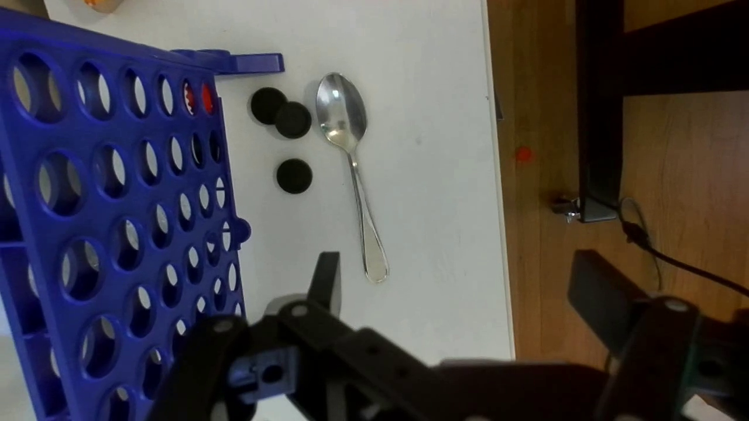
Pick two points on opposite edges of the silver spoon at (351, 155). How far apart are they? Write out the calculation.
Physical size ≈ 19.2 cm
Edges: (331, 73), (383, 280)
Apparent size = sqrt((383 - 331)^2 + (280 - 73)^2) = 213 px
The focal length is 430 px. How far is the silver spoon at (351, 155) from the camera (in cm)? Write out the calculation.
Distance from the camera = focal length * physical size / apparent size = 430 * 19.2 / 213 = 38.8 cm
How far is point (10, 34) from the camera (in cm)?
14.5
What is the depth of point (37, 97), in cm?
15.6
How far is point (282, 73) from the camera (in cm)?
36.6
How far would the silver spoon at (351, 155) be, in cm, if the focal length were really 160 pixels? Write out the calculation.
Distance from the camera = focal length * physical size / apparent size = 160 * 19.2 / 213 = 14.4 cm
